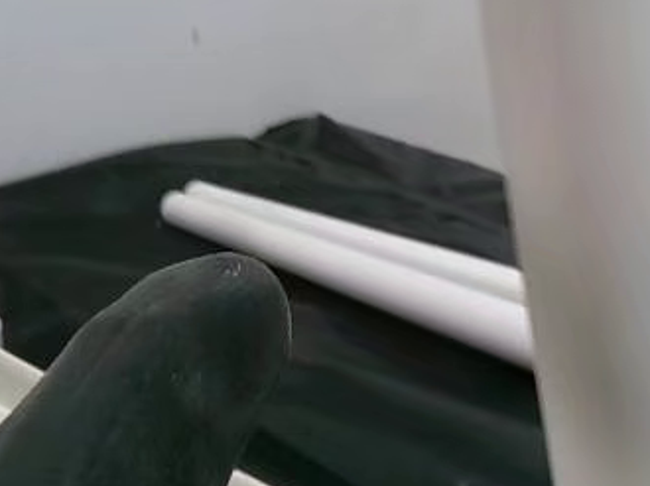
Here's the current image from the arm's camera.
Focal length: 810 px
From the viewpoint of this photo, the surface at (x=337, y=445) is 0.370 m away.
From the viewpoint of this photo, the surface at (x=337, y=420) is 0.385 m away.
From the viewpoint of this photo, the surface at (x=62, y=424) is 0.067 m away.
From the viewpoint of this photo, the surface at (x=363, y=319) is 0.469 m away.
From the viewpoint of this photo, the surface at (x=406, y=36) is 0.847 m away.
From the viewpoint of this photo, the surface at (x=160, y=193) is 0.593 m away.
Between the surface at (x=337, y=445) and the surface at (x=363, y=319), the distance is 0.111 m.
